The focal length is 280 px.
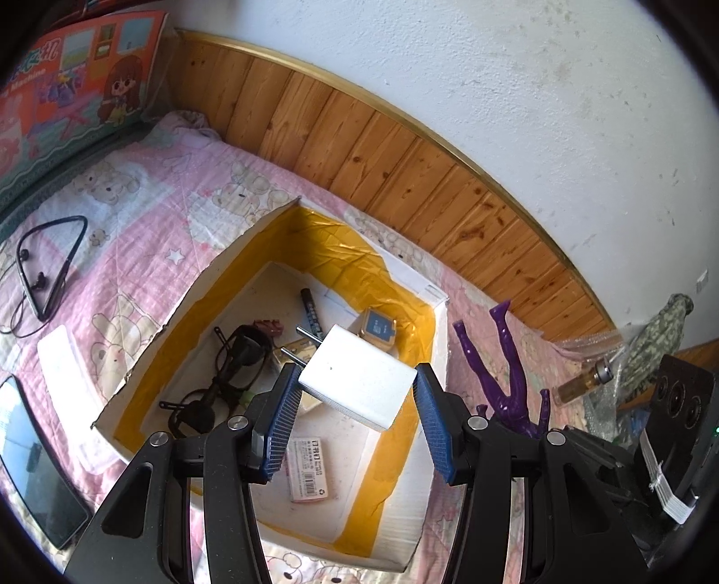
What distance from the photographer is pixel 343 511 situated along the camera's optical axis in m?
0.23

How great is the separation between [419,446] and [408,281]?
19.3cm

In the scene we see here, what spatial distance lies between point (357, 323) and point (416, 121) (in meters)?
0.38

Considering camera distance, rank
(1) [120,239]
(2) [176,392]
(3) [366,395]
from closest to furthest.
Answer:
1. (3) [366,395]
2. (2) [176,392]
3. (1) [120,239]

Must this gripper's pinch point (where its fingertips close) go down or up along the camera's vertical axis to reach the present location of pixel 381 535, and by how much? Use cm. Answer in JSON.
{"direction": "down", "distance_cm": 16.3}

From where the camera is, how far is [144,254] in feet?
0.91

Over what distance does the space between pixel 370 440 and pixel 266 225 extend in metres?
0.27

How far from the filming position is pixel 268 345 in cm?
28.2

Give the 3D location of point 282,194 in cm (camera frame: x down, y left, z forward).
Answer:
(-19.0, 13.4, 47.6)

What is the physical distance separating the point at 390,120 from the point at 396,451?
51.4 cm

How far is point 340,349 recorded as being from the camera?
113 millimetres

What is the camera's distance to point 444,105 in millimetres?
397

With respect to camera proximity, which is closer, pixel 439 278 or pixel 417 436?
pixel 417 436

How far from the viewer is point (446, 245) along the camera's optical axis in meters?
0.60

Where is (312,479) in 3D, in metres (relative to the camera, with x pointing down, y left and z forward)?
(0.178, 0.043, 0.228)

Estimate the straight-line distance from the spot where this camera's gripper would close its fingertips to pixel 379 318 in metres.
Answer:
0.22

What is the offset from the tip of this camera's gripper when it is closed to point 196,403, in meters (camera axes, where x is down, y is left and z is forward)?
(0.061, 0.143, 0.077)

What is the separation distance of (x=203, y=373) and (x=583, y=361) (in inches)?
42.72

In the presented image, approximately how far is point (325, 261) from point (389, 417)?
10.62 inches

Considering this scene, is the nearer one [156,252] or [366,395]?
[366,395]

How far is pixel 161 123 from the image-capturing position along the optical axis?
38.5 centimetres

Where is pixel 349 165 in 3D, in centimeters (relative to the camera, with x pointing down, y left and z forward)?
(-26.4, 1.2, 51.4)

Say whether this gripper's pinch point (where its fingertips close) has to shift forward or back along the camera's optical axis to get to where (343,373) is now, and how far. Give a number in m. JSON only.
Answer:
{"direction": "back", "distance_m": 0.022}

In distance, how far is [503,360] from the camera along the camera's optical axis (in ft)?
1.78

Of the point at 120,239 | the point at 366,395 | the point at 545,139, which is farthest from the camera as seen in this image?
the point at 545,139

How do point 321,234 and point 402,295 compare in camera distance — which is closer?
point 321,234

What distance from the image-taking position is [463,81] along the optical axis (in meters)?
0.35
